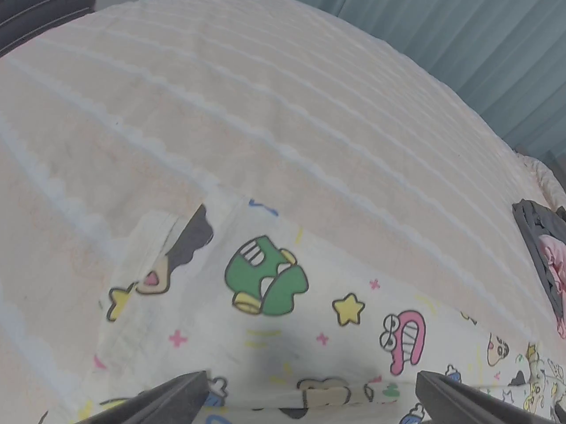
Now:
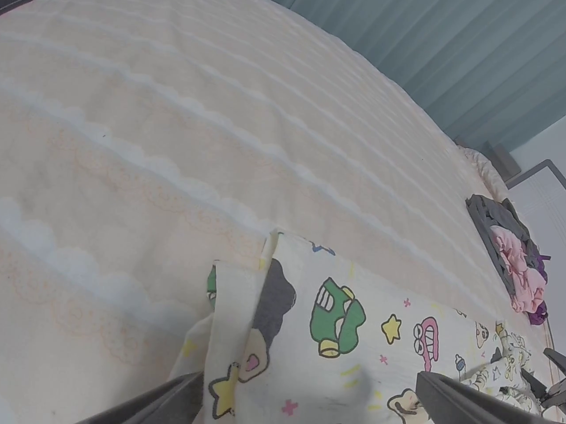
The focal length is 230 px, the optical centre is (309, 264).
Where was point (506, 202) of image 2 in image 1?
[561, 210]
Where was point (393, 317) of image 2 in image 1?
[353, 297]
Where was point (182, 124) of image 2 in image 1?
[180, 113]
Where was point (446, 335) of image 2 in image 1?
[437, 338]
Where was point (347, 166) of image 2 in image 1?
[345, 149]
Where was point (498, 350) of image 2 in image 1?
[521, 374]
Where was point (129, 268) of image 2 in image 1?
[105, 212]
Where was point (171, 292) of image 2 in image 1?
[127, 232]
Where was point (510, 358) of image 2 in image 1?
[535, 386]
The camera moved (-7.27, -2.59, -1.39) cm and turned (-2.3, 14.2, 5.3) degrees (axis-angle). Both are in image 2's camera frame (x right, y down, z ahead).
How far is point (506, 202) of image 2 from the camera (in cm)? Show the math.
Match in image 1: (561, 210)
Lens distortion: too large to triangulate
Depth ≈ 56.2 cm
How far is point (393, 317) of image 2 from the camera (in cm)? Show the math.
Match in image 1: (353, 297)
Lens distortion: small
Corrected for the turn = (353, 297) rotated by (2.3, -14.2, -5.3) degrees = (298, 286)
Disparity in x = 298 - 393 = -95 px
Pixels from centre = 298 - 309 = -11 px
Depth = (focal length · move right - pixels from centre · move ahead) / disparity = (230 · (-7.27) - (-11) · (-1.39)) / (-95) = (-1672.1 - 15.29) / (-95) = -1687.39 / (-95) = 17.8 cm
